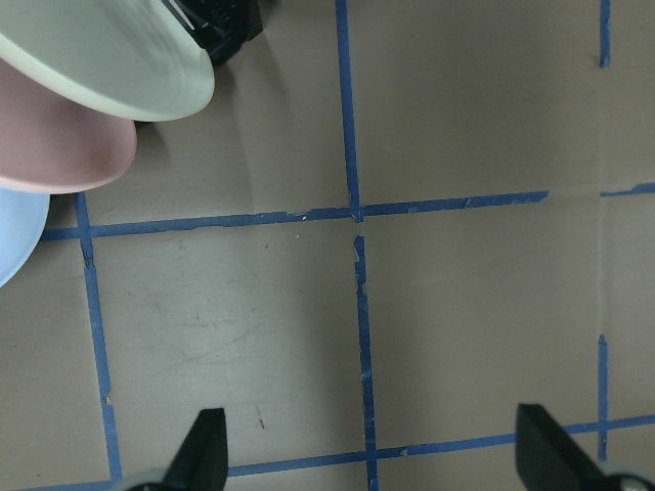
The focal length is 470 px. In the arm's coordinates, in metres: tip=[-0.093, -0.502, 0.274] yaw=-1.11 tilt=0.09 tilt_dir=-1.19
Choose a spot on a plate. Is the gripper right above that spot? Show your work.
Plate: at (119, 56)
Spot straight below the gripper: (315, 275)
Offset right in the image ≈ -0.121 m
Offset up in the image ≈ 0.157 m
Image right, in the arm's axes = (cos(yaw), sin(yaw)) = (cos(-1.11), sin(-1.11)) = (0.445, -0.896)
Image up, in the arm's axes = (-sin(yaw), cos(yaw)) = (0.896, 0.445)
Move = offset right × image right + offset up × image up = -0.121 × (0.445, -0.896) + 0.157 × (0.896, 0.445) = (0.087, 0.178) m
Target = tip + move = (-0.093, -0.502) + (0.087, 0.178) = (-0.006, -0.324) m
Distance to move = √(0.087² + 0.178²) = 0.198 m
Lined up (within 0.02 m)? 0.198 ≥ 0.02, so no
